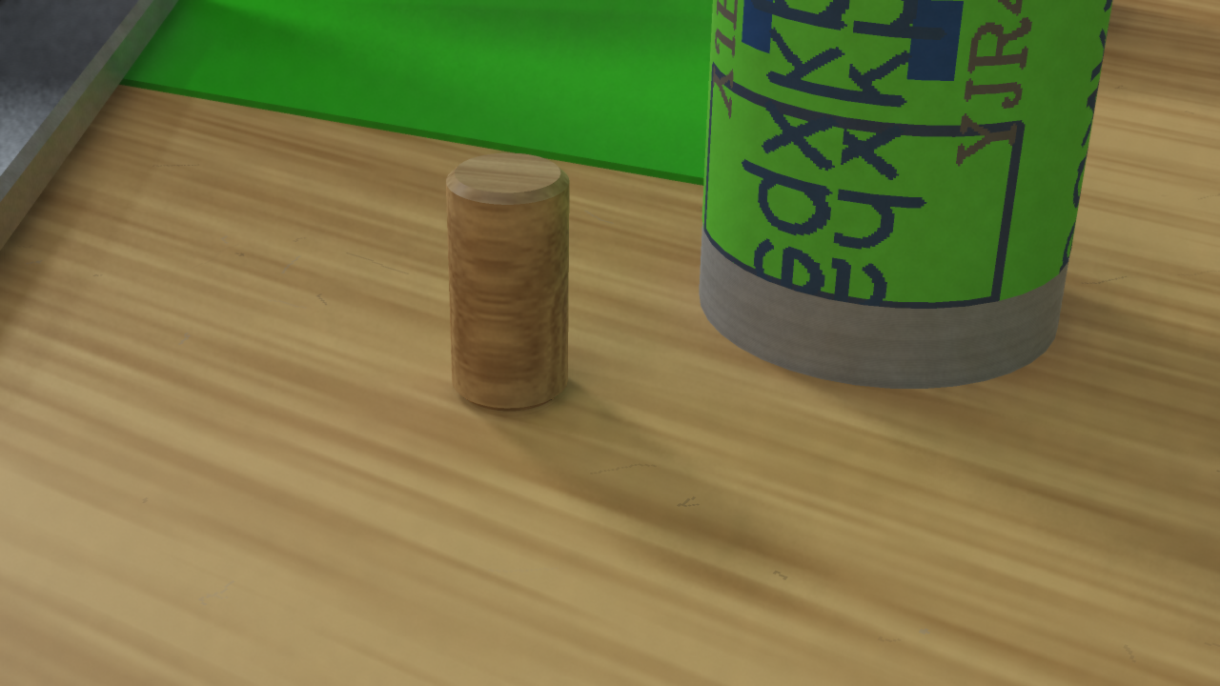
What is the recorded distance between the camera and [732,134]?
27.0 centimetres

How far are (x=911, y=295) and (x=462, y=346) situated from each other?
73 mm

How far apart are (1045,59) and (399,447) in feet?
0.38

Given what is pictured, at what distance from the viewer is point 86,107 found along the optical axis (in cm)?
36.1

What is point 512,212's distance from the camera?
0.805ft

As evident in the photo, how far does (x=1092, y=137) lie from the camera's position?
1.244 ft

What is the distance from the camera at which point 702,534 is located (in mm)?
233

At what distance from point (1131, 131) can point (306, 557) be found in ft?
0.79

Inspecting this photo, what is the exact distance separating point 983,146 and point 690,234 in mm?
85

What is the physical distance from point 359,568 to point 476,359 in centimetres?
4.6

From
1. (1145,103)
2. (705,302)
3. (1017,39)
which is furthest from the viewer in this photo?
(1145,103)

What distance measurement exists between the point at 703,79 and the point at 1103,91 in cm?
10.0

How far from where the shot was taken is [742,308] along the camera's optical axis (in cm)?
28.0

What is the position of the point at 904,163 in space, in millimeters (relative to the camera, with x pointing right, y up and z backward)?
(46, 28, -253)

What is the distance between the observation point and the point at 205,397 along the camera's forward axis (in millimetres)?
265

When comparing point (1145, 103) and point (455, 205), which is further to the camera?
point (1145, 103)

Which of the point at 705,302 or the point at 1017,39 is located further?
the point at 705,302

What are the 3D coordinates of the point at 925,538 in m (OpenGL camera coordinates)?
(0.045, -0.028, -0.233)

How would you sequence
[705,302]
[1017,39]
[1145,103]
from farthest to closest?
1. [1145,103]
2. [705,302]
3. [1017,39]

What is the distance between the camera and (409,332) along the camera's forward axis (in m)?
0.29

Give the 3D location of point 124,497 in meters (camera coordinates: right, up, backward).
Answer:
(-0.071, -0.023, -0.239)

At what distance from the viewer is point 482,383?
26.0 centimetres

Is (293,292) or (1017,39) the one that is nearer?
(1017,39)
